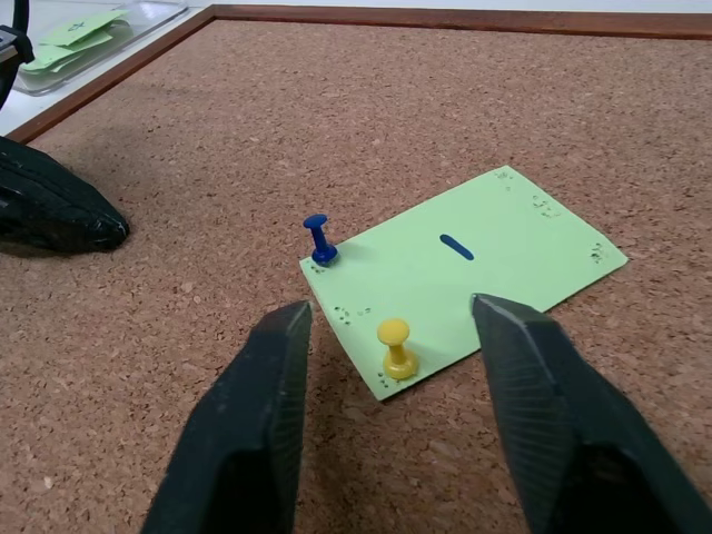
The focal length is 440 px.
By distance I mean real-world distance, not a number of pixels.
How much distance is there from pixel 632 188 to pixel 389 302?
0.079m

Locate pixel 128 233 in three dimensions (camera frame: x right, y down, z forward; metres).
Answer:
(-0.080, -0.013, 0.157)

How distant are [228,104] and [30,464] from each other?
165 millimetres

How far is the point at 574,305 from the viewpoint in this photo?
0.106 m

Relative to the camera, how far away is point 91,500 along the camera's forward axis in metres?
0.097

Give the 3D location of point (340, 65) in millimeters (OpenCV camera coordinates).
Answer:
(-4, -99, 213)

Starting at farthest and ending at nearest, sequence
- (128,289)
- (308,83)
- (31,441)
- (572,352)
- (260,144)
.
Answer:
(308,83), (260,144), (128,289), (31,441), (572,352)

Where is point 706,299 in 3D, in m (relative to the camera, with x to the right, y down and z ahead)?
(0.083, 0.007, 0.100)

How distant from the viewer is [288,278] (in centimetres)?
12.9

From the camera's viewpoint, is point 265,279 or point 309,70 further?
point 309,70

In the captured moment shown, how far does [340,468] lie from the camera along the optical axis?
9.1cm

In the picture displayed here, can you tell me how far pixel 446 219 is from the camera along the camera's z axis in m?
0.131

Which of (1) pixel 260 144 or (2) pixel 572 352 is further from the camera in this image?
(1) pixel 260 144

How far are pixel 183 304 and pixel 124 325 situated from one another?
18 mm

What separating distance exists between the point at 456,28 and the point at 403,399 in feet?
0.640

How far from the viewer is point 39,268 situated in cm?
15.4

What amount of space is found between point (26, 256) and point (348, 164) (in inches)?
4.88

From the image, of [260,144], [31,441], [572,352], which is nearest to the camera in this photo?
[572,352]

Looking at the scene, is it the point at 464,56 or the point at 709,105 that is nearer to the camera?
the point at 709,105

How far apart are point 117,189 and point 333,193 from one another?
3.71 inches

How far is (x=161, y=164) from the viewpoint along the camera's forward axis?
0.607ft

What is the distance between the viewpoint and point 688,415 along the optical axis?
0.085 metres

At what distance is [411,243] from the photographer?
0.420 ft
